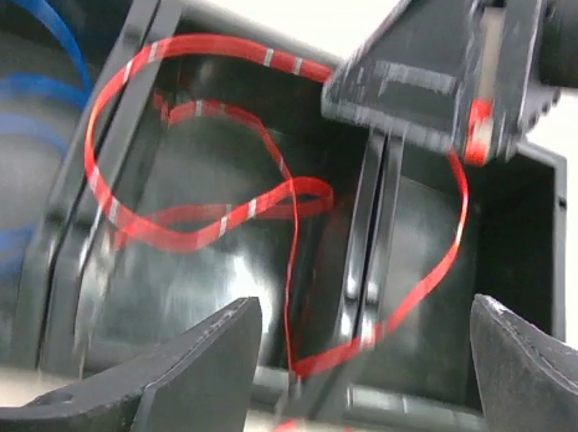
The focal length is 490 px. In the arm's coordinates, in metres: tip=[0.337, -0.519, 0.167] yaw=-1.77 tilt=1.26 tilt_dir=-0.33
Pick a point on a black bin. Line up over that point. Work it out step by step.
Black bin: pixel (20, 122)
Spot straight below the gripper: (270, 364)
Offset right in the image ~ -0.144 m
Offset up in the image ~ 0.118 m
Image right, in the arm's axes = (cos(yaw), sin(yaw)) = (cos(-1.77), sin(-1.77)) = (-0.198, -0.980)
Image up, in the arm's axes = (-sin(yaw), cos(yaw)) = (0.980, -0.198)
Move = offset right * image right + offset up * image up = -0.144 * (-0.198, -0.980) + 0.118 * (0.980, -0.198) = (0.144, 0.118) m
Goal = tip + move = (0.337, -0.519) + (0.144, 0.118) = (0.481, -0.401) m
Distance to move = sqrt(0.144**2 + 0.118**2) = 0.186 m
Already lined up (within 0.02 m)? 0.186 >= 0.02, so no
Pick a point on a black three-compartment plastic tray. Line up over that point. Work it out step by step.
Black three-compartment plastic tray: pixel (92, 302)
Spot straight below the gripper: (270, 364)
Offset right in the image ~ -0.088 m
Offset up in the image ~ 0.016 m
Image right, in the arm's axes = (cos(yaw), sin(yaw)) = (cos(-1.77), sin(-1.77)) = (-0.198, -0.980)
Image up, in the arm's axes = (-sin(yaw), cos(yaw)) = (0.980, -0.198)
Move = offset right * image right + offset up * image up = -0.088 * (-0.198, -0.980) + 0.016 * (0.980, -0.198) = (0.033, 0.083) m
Goal = tip + move = (0.337, -0.519) + (0.033, 0.083) = (0.370, -0.436) m
Distance to move = sqrt(0.033**2 + 0.083**2) = 0.089 m
Already lined up (within 0.02 m)? 0.089 >= 0.02, so no
